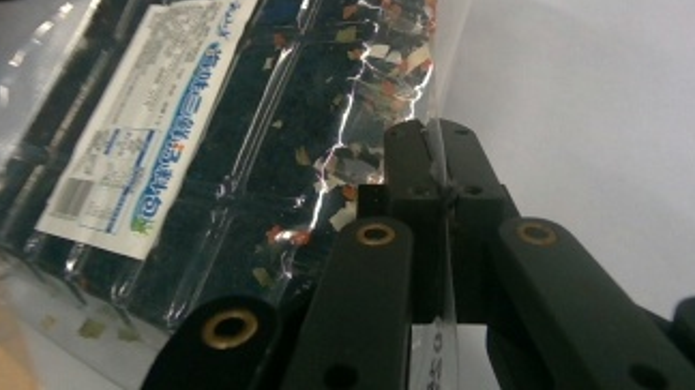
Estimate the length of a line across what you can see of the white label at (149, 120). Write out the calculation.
Physical span ~ 10.5 cm
Edge pixels: (91, 243), (206, 1)
Apparent span = sqrt((206 - 91)**2 + (243 - 1)**2) = 268 px
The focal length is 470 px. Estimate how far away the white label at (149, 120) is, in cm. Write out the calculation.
Distance from the camera = focal length * physical span / apparent span = 470 * 10.5 / 268 = 18.4 cm
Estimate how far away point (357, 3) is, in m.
0.17
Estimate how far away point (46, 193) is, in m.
0.18
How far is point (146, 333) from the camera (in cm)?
13.3
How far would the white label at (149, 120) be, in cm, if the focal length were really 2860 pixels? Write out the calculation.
Distance from the camera = focal length * physical span / apparent span = 2860 * 10.5 / 268 = 112.1 cm
